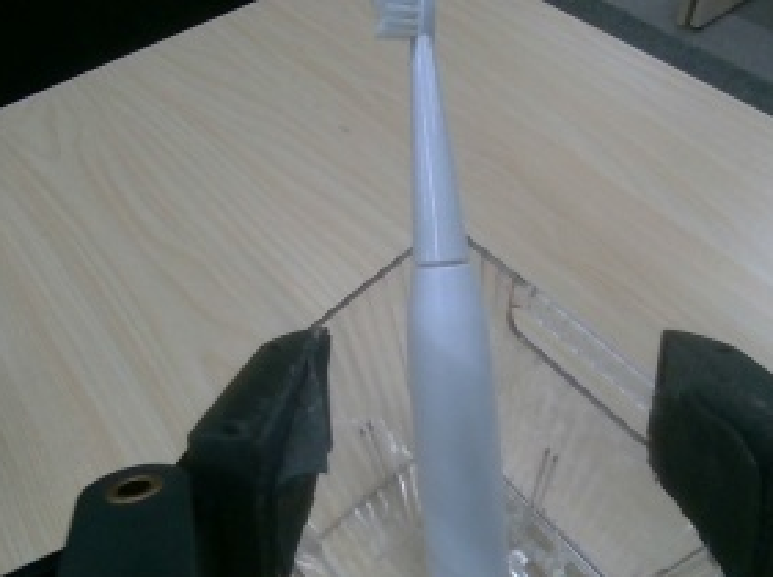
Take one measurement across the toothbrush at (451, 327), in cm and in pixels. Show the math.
Actual size ≈ 2.0 cm
Edges: (407, 332), (484, 325)
Size in pixels = √((484 - 407)² + (332 - 325)²) = 77 px
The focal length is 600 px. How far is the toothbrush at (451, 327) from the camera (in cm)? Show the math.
Distance = focal length × actual size / size in pixels = 600 × 2.0 / 77 = 15.6 cm
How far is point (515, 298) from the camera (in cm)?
16.5
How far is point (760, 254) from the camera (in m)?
0.314
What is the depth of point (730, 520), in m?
0.078
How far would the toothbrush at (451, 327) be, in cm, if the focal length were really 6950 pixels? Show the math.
Distance = focal length × actual size / size in pixels = 6950 × 2.0 / 77 = 180.5 cm
